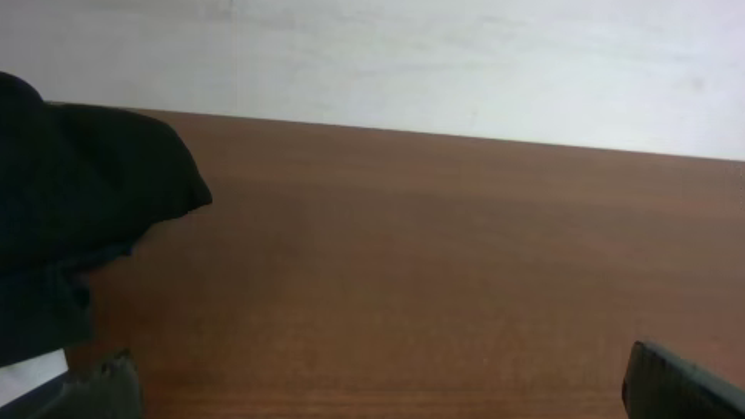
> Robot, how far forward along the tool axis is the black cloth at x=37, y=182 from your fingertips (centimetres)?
Ignoring sideways offset, the black cloth at x=37, y=182 is ahead of the fingertips along the gripper's pointing direction by 14 centimetres.
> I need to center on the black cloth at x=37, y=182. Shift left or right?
For alignment with the black cloth at x=37, y=182, the direction of travel is left.
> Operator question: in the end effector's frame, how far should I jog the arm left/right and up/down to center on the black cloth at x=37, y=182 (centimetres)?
Aligning the claw with the black cloth at x=37, y=182 in the gripper's own frame takes 17 centimetres to the left and 3 centimetres down.
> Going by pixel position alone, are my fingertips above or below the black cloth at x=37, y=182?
In the image, the fingertips are below the black cloth at x=37, y=182.
